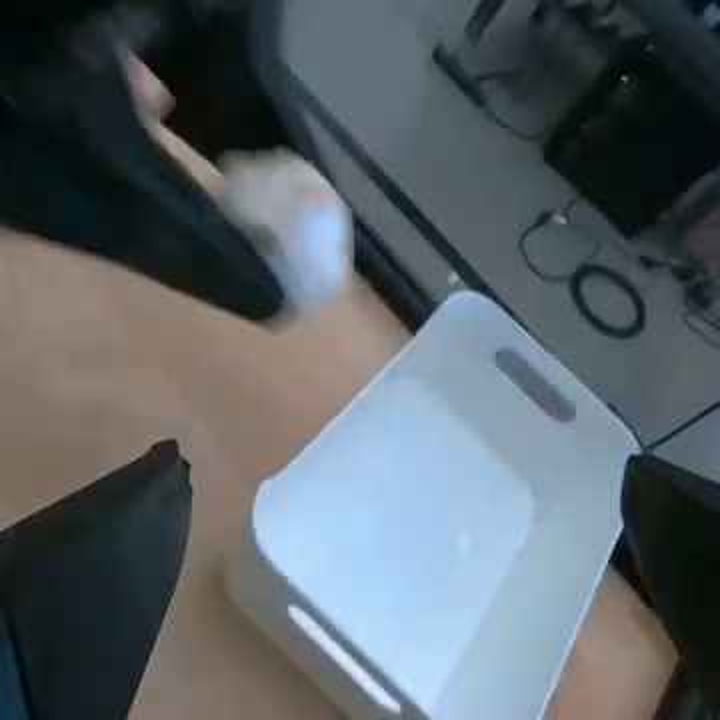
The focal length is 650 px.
claw tip to the white basket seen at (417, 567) distance (cm):
25.2
